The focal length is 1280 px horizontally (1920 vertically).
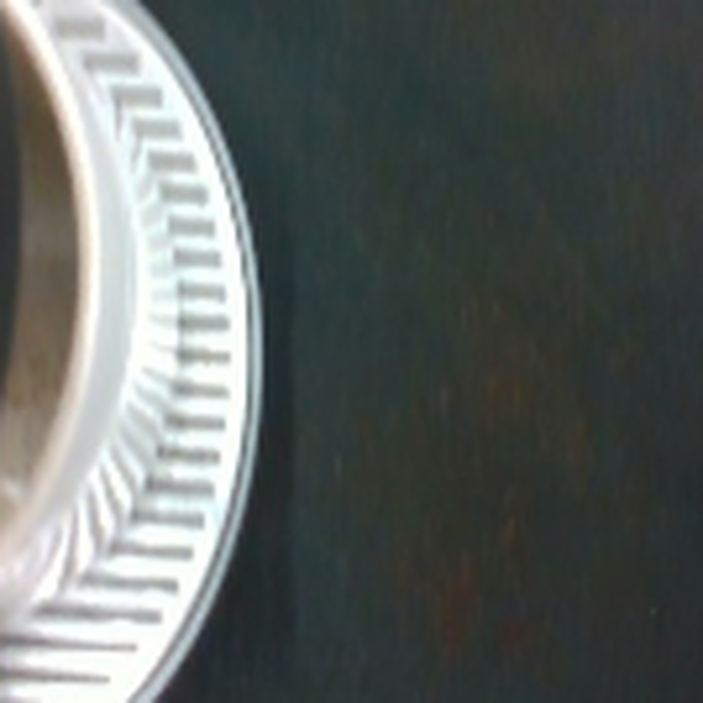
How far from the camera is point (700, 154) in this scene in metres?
0.369

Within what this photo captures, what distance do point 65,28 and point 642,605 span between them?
0.192 meters

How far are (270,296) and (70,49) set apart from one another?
7.1 cm

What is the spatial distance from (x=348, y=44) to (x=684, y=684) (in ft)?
0.505

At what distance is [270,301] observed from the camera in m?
0.368

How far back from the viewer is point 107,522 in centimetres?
32.6

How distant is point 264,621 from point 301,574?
1.3 cm

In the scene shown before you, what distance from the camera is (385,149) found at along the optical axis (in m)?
0.370

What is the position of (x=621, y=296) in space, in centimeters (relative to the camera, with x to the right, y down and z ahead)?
(7.7, -1.1, 36.8)

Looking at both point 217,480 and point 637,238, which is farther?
point 637,238

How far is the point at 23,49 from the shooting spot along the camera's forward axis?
263 mm

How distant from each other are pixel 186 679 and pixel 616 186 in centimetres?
15.4

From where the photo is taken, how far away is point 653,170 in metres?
0.369

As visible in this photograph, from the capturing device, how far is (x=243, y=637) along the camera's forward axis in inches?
14.32

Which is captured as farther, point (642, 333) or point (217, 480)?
point (642, 333)

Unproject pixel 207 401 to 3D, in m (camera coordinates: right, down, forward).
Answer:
(-0.038, 0.009, 0.343)

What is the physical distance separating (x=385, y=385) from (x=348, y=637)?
0.048m

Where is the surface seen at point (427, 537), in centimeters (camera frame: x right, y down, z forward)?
(2.2, 3.5, 36.5)

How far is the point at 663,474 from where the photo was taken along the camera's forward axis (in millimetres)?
365

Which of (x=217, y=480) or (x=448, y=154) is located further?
(x=448, y=154)

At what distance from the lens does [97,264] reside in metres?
0.257
